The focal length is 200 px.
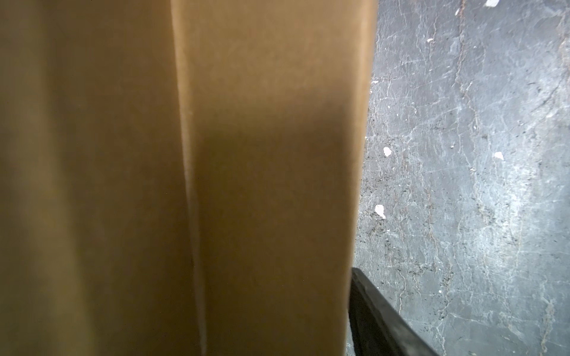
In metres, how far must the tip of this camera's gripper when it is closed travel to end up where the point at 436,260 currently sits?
0.155

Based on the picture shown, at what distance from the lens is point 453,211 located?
0.161 metres

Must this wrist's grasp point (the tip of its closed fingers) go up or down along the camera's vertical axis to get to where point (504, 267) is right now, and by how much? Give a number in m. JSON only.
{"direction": "down", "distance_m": 0.019}

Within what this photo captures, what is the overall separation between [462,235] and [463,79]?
11.3cm

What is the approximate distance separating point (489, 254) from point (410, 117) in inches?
4.60

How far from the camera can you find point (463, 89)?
148mm

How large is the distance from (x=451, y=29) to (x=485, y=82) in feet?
0.145

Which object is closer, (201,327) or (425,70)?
(201,327)

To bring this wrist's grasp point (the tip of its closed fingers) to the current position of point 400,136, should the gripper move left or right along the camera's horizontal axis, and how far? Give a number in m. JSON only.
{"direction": "right", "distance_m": 0.100}

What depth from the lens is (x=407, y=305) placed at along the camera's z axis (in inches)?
7.42

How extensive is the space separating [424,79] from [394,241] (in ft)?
0.435

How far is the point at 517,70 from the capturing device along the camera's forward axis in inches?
5.27

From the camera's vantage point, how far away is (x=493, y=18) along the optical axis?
0.136 m

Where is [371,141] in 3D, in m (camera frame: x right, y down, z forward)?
(0.080, -0.023, 0.183)

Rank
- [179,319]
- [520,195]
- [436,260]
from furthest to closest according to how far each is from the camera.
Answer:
1. [436,260]
2. [520,195]
3. [179,319]

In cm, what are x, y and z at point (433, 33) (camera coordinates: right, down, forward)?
(11.4, -9.7, 15.2)

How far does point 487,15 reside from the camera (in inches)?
5.40

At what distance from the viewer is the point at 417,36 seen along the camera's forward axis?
15.7 centimetres

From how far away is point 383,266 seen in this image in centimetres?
19.4

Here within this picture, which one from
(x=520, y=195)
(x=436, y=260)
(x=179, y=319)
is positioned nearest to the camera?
(x=179, y=319)

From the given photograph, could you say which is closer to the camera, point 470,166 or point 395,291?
point 470,166

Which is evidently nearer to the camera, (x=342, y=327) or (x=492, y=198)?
(x=342, y=327)

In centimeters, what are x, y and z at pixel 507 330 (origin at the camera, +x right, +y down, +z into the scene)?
(17.4, 11.8, 15.6)

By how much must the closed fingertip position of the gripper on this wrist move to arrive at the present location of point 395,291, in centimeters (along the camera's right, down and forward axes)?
(10.7, 5.9, 9.8)

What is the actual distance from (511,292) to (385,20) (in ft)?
0.729

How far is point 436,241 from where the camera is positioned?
0.170m

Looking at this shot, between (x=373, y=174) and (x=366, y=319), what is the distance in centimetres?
14.0
